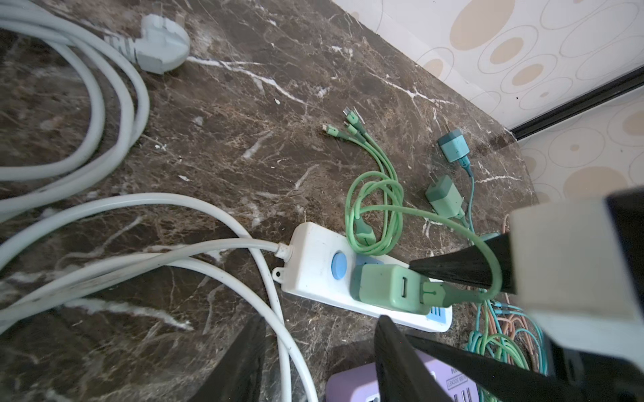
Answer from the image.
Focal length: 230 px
If someone viewed this photo upside down, would the white power strip at column 305, row 278 look higher than the purple power strip at column 352, row 386 to them? no
Trimming the image from the top edge downward, which of the white power strip at column 305, row 278 or the purple power strip at column 352, row 386 stays visible longer? the purple power strip
